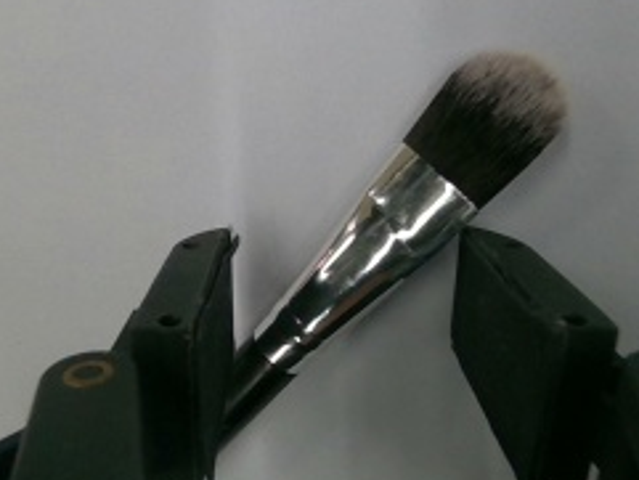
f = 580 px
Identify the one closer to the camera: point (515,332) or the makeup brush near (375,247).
point (515,332)
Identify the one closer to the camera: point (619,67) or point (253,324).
point (619,67)
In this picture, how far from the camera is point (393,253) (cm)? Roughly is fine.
10
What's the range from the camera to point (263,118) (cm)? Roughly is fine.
11
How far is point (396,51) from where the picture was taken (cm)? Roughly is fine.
10
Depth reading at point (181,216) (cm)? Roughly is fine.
12
